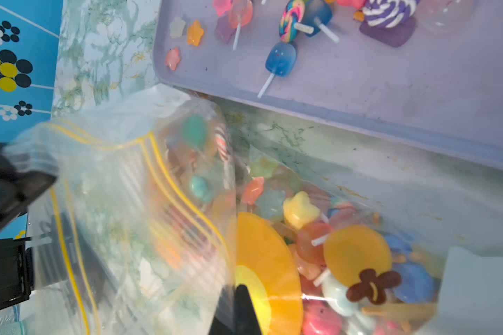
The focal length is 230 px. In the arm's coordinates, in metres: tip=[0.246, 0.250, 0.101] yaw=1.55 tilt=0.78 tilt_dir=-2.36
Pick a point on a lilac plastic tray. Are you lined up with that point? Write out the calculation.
Lilac plastic tray: at (452, 93)
Going straight down, the gripper lands at: (275, 265)
Gap right in the image ~ 0.081 m
Gap up in the image ~ 0.088 m
Image right, in the arm's axes = (cos(yaw), sin(yaw)) = (cos(1.55), sin(1.55)) = (0.021, 1.000)
Image up, in the arm's axes = (-sin(yaw), cos(yaw)) = (-1.000, 0.021)
Move = gap right * image right + gap up * image up = 0.081 * (0.021, 1.000) + 0.088 * (-1.000, 0.021) = (-0.086, 0.083) m
New position = tip + move = (0.246, 0.250) + (-0.086, 0.083) = (0.160, 0.333) m
Distance to move = sqrt((-0.086)**2 + 0.083**2) = 0.120 m
Lined up (within 0.02 m)? 0.120 >= 0.02, so no
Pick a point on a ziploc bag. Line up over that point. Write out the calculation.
Ziploc bag: at (368, 307)
Going straight down, the gripper lands at: (275, 265)
Gap right in the image ~ 0.045 m
Gap up in the image ~ -0.009 m
Image right, in the arm's axes = (cos(yaw), sin(yaw)) = (cos(1.55), sin(1.55)) = (0.021, 1.000)
Image up, in the arm's axes = (-sin(yaw), cos(yaw)) = (-1.000, 0.021)
Move = gap right * image right + gap up * image up = 0.045 * (0.021, 1.000) + (-0.009) * (-1.000, 0.021) = (0.010, 0.045) m
New position = tip + move = (0.246, 0.250) + (0.010, 0.045) = (0.256, 0.295) m
Distance to move = sqrt(0.010**2 + 0.045**2) = 0.046 m
Lined up before the move (within 0.02 m)? 0.046 >= 0.02, so no
